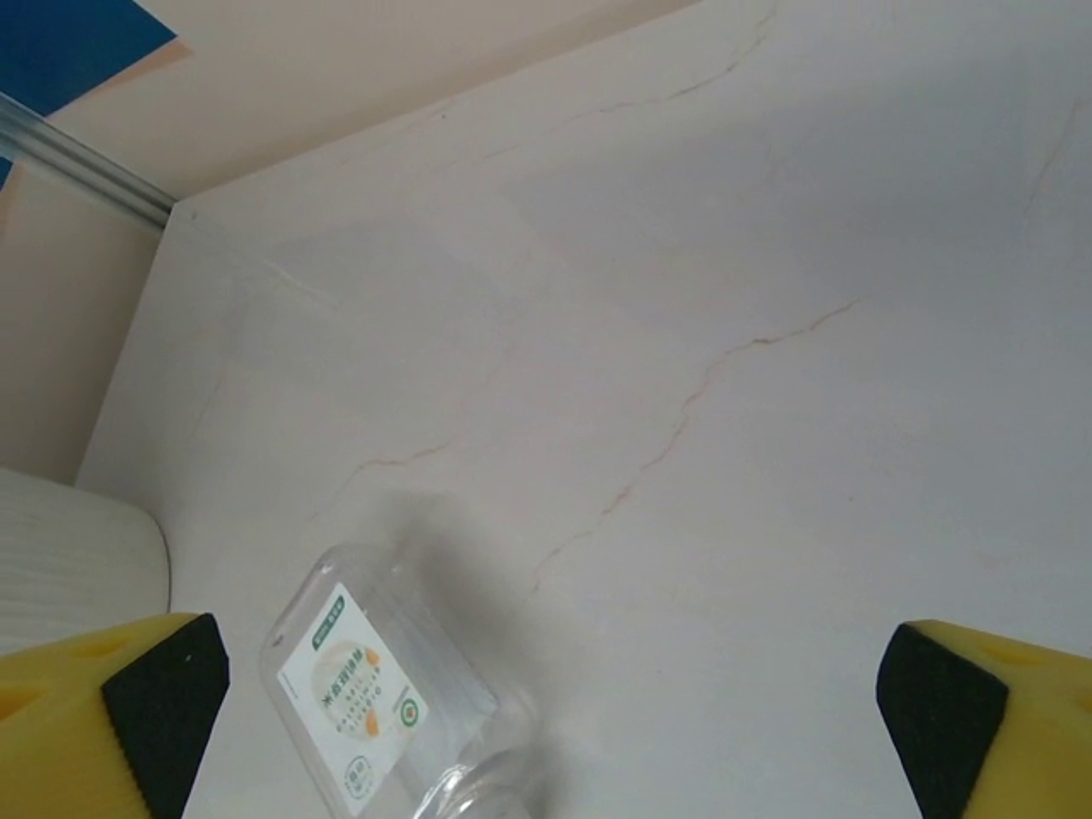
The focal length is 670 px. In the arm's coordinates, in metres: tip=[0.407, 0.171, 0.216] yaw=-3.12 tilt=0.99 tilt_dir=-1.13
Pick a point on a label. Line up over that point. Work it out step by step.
Label: at (359, 707)
Spot straight below the gripper: (828, 681)
Gap right in the picture ≈ -0.194 m
Gap up in the picture ≈ -0.012 m
Picture right, in the arm's axes = (cos(yaw), sin(yaw)) = (cos(-3.12), sin(-3.12)) = (-1.000, -0.022)
Picture up, in the arm's axes = (-sin(yaw), cos(yaw)) = (0.022, -1.000)
Move = gap right × picture right + gap up × picture up = -0.194 × (-1.000, -0.022) + (-0.012) × (0.022, -1.000) = (0.194, 0.016) m
Target = tip + move = (0.407, 0.171) + (0.194, 0.016) = (0.601, 0.187) m
Distance to move = √(0.194² + 0.016²) = 0.195 m
Lined up already (within 0.02 m)? 0.195 ≥ 0.02, so no
